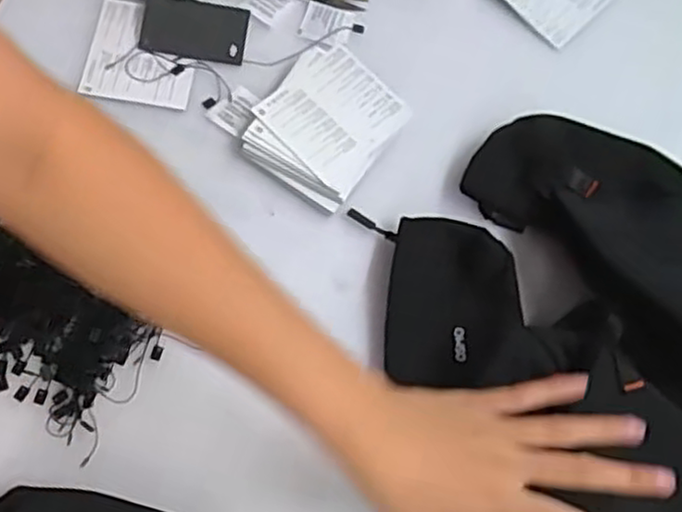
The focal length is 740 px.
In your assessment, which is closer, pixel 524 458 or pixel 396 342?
pixel 524 458

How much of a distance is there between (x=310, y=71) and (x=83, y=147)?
32.9 cm

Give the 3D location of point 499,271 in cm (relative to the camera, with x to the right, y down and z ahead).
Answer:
(11.5, 1.1, 55.3)

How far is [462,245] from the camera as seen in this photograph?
1.860 feet

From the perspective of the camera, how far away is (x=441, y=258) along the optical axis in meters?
0.570

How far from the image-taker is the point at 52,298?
0.510 m

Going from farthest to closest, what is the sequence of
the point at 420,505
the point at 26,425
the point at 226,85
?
the point at 226,85 → the point at 26,425 → the point at 420,505

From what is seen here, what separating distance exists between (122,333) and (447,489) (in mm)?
246

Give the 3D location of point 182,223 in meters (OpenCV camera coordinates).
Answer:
(-0.075, -0.015, 0.342)

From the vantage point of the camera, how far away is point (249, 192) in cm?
58.6

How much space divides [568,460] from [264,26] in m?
0.437

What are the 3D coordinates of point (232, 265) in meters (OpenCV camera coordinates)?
(-0.053, 0.004, 0.354)

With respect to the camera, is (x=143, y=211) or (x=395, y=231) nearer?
(x=143, y=211)

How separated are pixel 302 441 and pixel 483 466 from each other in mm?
144

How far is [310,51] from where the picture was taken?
624mm

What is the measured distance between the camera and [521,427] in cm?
43.0

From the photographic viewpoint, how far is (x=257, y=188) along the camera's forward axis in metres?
0.587

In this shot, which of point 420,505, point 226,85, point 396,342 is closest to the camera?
point 420,505

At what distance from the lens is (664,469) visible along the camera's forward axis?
17.20 inches

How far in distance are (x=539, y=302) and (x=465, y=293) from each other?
0.095 meters

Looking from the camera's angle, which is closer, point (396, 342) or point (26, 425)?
point (26, 425)

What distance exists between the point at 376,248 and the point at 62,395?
0.845 feet

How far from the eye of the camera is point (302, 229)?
1.908 feet
